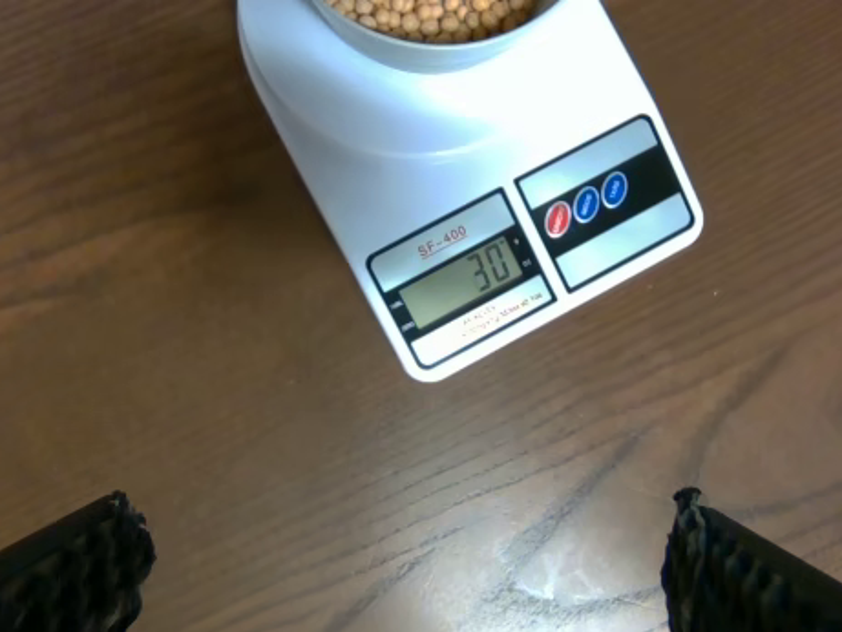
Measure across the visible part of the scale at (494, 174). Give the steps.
Actual size: about 15.1 cm
Opposite edges: (316, 203), (620, 41)
Apparent size = sqrt((620 - 316)^2 + (203 - 41)^2) = 344 px
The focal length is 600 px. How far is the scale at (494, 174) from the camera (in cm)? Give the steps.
Depth = focal length * actual size / apparent size = 600 * 15.1 / 344 = 26.3 cm
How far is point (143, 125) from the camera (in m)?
0.270
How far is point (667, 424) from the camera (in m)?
0.277
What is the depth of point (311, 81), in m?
0.232
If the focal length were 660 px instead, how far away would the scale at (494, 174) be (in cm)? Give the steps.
Depth = focal length * actual size / apparent size = 660 * 15.1 / 344 = 29.0 cm
